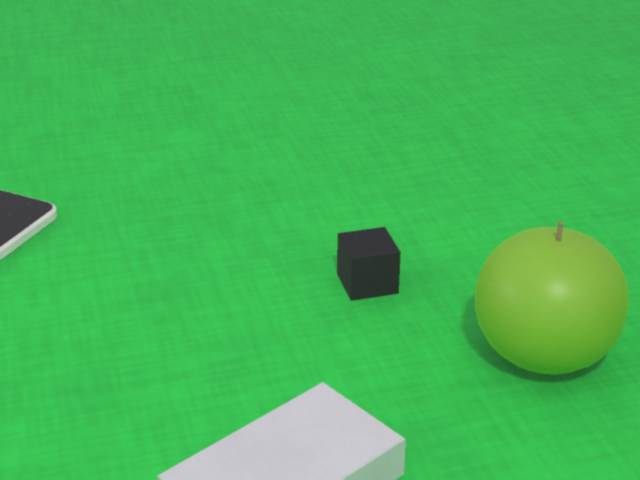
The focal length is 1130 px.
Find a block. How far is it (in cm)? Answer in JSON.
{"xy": [368, 263], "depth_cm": 64.1}
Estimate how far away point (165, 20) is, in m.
1.05
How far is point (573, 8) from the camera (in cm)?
107.6
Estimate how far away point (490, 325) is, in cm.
57.3
